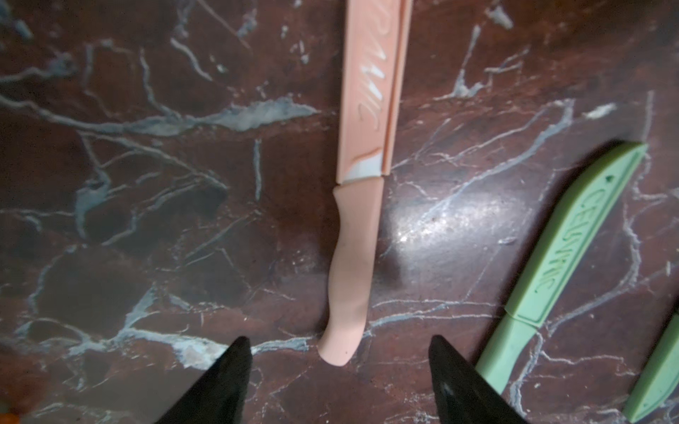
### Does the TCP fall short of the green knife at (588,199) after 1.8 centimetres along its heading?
yep

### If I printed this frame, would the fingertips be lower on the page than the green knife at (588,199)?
yep

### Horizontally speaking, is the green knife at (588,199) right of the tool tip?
yep

